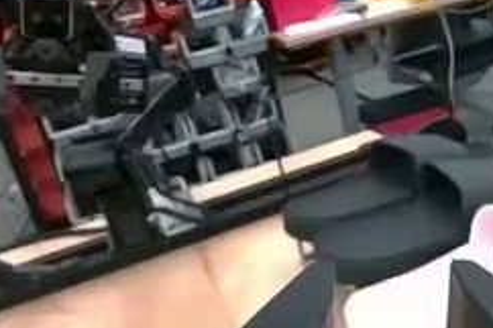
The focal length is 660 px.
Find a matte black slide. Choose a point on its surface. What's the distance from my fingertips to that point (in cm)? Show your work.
Where the fingertips would meet: at (389, 289), depth ≈ 10.9 cm
Matte black slide: at (373, 190), depth ≈ 66.2 cm
Ahead = object depth − fingertip depth = 66.2 − 10.9 = 55.3 cm
Right of the fingertips ≈ 3.8 cm
Down from the fingertips ≈ -0.5 cm
Distance = √(ahead² + right² + down²) = √(55.3² + 3.8² + (-0.5)²) = 55.4 cm
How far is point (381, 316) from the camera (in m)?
0.46
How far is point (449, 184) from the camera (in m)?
0.60
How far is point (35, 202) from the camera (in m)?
2.74
